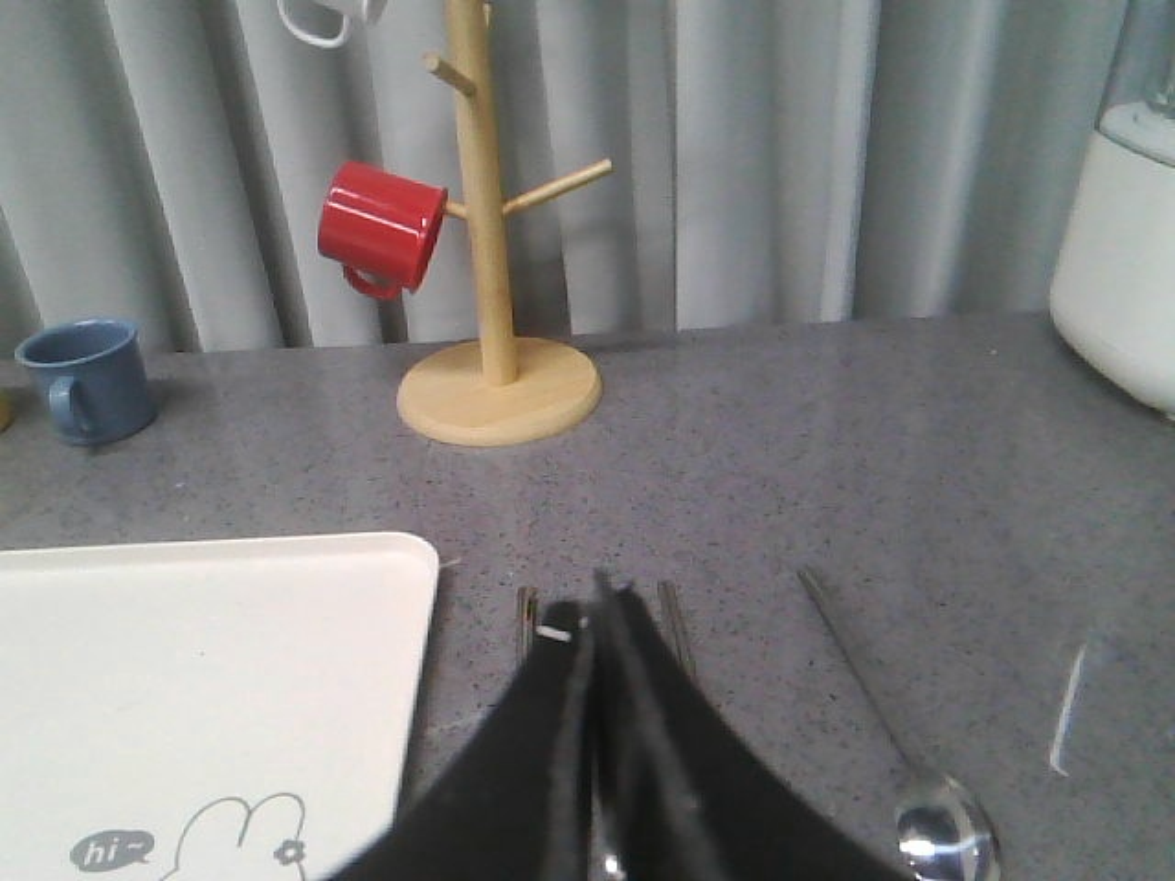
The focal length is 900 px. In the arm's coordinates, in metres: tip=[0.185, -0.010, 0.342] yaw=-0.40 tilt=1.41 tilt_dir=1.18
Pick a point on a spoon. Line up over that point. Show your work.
Spoon: pixel (948, 843)
Spot straight below the gripper: below the image
Gap right in the image ~ 0.114 m
Gap up in the image ~ 0.136 m
Image right, in the arm's axes = (cos(yaw), sin(yaw)) = (cos(-0.40), sin(-0.40)) = (0.921, -0.389)
Image up, in the arm's axes = (-sin(yaw), cos(yaw)) = (0.389, 0.921)
Move = gap right * image right + gap up * image up = 0.114 * (0.921, -0.389) + 0.136 * (0.389, 0.921) = (0.158, 0.081) m
Goal = tip + move = (0.185, -0.010) + (0.158, 0.081) = (0.343, 0.071) m
Distance to move = sqrt(0.158**2 + 0.081**2) = 0.178 m
Lined up to begin with (within 0.02 m)? 0.178 >= 0.02, so no
